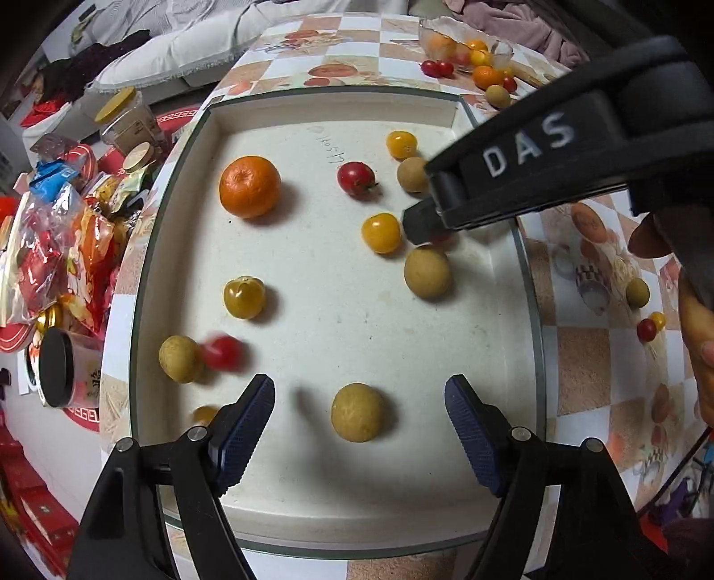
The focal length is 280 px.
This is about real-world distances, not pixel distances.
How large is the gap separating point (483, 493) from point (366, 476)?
73 mm

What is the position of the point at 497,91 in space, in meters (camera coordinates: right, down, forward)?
(0.140, -0.216, 0.191)

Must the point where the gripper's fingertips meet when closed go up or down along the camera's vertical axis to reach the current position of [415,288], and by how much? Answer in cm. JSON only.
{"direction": "up", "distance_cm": 4.3}

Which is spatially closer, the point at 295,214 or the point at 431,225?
the point at 431,225

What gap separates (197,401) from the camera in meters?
0.131

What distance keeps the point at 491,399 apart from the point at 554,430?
6.1cm

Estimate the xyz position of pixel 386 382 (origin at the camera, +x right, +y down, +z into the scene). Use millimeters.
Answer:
(14, 40, 138)

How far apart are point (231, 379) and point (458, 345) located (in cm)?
12.6

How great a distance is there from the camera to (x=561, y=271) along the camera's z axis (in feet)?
0.536

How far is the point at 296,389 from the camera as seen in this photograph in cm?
13.5

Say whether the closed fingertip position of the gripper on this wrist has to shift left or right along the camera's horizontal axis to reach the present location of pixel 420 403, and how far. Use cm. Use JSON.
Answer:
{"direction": "right", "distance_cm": 3.2}

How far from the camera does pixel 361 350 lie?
142mm

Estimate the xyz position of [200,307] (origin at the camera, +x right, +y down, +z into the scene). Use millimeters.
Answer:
(-96, 1, 146)

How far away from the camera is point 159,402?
12.2cm

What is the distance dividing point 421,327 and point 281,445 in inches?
3.88

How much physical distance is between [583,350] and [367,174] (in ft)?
0.629

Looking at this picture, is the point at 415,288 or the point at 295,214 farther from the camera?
the point at 295,214

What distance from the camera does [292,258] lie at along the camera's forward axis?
154 mm

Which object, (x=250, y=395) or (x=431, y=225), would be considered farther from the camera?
(x=431, y=225)

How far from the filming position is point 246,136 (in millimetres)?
185

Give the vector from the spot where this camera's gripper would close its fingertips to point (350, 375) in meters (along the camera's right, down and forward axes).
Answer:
(-0.004, 0.001, 0.008)

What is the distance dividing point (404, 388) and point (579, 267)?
0.554 ft

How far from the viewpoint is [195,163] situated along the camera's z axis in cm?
15.8

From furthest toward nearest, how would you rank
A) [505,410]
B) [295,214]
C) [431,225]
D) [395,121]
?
[395,121] > [295,214] > [505,410] > [431,225]

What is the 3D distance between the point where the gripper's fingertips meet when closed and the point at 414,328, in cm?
4.0

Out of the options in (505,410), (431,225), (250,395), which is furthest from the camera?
(505,410)

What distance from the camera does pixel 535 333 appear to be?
116mm
